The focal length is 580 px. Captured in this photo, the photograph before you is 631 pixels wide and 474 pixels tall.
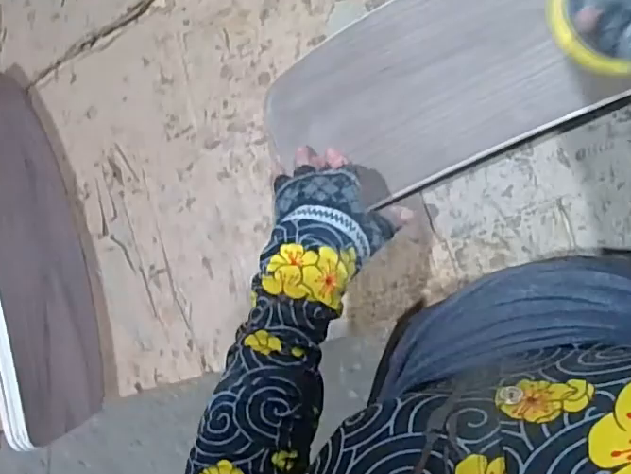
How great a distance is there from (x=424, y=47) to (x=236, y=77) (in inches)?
9.37

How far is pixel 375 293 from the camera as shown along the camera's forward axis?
637 millimetres

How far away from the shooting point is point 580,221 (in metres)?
0.553

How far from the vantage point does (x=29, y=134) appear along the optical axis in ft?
2.373

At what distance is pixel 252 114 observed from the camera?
0.660 m

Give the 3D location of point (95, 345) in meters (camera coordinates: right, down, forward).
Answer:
(-0.311, 0.141, 0.753)

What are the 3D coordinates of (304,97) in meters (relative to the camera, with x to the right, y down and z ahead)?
(-0.016, -0.145, 0.603)

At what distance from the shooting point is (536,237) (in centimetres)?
57.2

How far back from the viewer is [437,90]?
53.0 cm

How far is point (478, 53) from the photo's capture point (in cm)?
50.9

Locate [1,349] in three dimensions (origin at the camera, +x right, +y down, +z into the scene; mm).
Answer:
(-378, 121, 602)

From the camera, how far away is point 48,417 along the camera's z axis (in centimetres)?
65.1

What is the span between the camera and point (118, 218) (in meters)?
0.730
